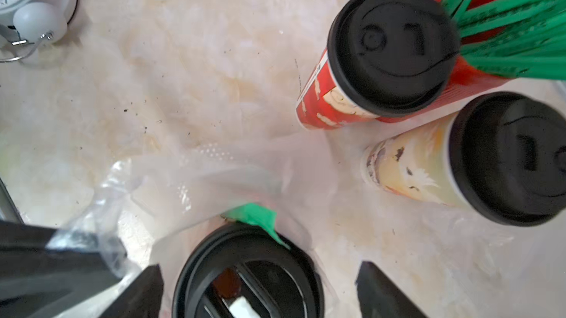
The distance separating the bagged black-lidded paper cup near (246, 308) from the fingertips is 5.9 centimetres.
